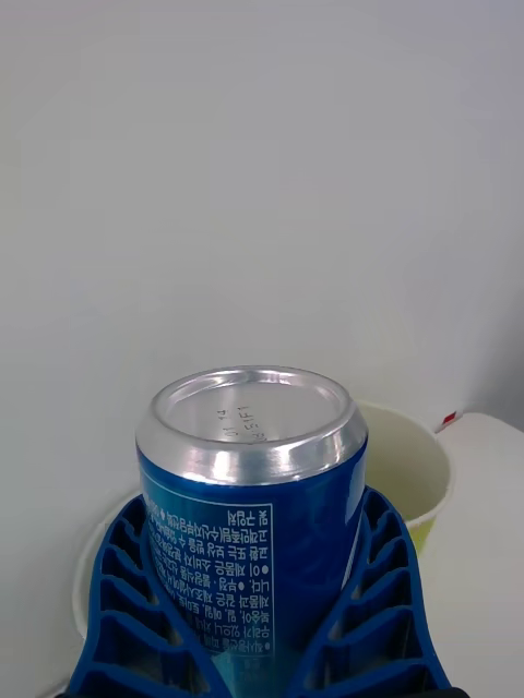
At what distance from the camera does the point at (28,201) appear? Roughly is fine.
Approximately 300 mm.
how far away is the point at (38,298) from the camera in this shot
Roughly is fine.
Approximately 326 mm.
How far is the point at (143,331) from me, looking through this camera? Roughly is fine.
Approximately 391 mm.
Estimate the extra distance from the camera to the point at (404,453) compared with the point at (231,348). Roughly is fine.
Approximately 76 mm.
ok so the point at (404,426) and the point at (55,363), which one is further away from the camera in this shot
The point at (404,426).
